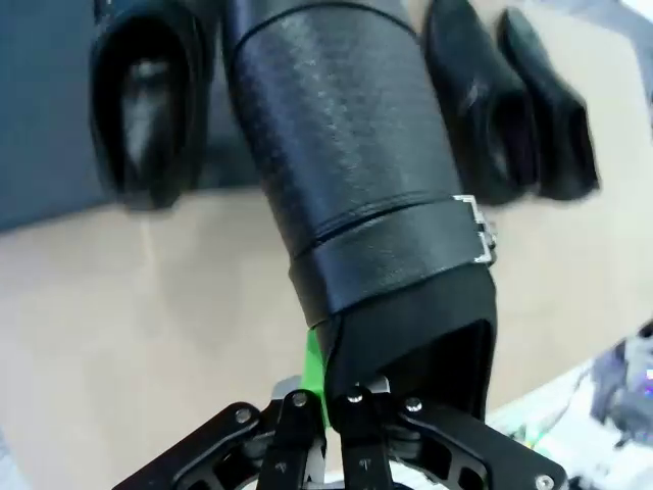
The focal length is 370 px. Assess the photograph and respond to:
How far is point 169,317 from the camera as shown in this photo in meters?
0.354

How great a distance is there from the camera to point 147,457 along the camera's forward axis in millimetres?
358

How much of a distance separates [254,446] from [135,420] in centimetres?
35.1

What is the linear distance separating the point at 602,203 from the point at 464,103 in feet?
1.160

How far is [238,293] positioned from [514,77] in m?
0.363

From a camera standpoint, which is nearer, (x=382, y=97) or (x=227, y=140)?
(x=382, y=97)

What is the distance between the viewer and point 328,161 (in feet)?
0.339

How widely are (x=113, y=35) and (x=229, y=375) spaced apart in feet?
1.098

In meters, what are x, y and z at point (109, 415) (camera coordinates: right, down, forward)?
(-0.251, 0.189, 0.344)

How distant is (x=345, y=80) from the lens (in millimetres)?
103

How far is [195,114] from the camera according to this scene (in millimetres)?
191

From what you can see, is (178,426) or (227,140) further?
(178,426)

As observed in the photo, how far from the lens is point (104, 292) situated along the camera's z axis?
0.334 meters

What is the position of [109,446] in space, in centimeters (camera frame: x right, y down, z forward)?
(-26.2, 23.4, 34.6)

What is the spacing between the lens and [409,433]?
0.094 m

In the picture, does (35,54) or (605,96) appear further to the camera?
(605,96)

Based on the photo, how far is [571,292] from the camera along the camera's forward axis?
490 mm

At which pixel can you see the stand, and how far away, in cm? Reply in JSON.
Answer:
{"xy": [41, 123], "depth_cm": 23.1}
